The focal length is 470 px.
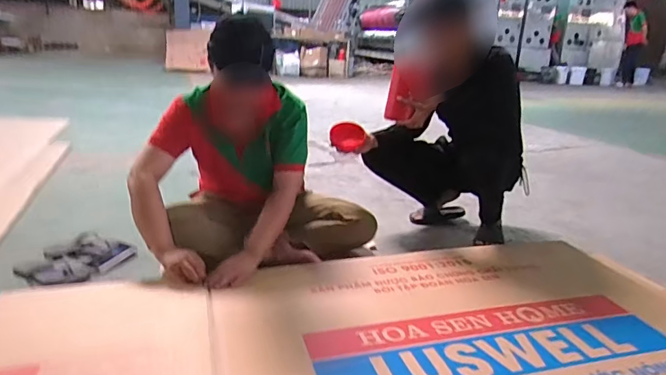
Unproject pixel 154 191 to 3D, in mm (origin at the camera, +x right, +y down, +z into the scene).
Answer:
(-482, 12, 1261)

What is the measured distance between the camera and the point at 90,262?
140.3cm

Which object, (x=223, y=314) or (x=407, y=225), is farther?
(x=407, y=225)

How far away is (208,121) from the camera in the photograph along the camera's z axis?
1353 millimetres

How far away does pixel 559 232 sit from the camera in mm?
1827

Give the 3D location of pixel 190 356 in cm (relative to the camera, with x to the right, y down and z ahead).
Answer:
(-27.1, 32.2, 88.7)

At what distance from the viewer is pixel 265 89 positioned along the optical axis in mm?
1328

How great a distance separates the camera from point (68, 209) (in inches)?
68.67

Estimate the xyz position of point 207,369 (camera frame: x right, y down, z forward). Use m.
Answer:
(-0.233, 0.336, 0.862)

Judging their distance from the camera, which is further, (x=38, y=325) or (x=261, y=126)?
(x=261, y=126)

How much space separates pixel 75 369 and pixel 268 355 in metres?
0.345

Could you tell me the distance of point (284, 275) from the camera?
1217mm

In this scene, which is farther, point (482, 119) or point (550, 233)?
point (550, 233)

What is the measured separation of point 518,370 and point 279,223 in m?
0.700

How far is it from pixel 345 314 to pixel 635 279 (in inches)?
36.57

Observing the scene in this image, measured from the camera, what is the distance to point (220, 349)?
3.005 feet

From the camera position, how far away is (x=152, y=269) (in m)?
1.438

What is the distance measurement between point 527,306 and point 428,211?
2.660 feet

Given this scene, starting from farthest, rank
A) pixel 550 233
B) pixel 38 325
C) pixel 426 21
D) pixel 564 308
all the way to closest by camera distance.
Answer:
pixel 550 233
pixel 426 21
pixel 564 308
pixel 38 325

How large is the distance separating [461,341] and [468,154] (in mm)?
854

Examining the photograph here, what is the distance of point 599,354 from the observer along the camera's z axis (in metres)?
0.958

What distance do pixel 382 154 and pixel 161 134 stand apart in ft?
2.985

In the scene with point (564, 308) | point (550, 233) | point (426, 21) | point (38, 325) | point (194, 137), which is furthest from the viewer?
point (550, 233)
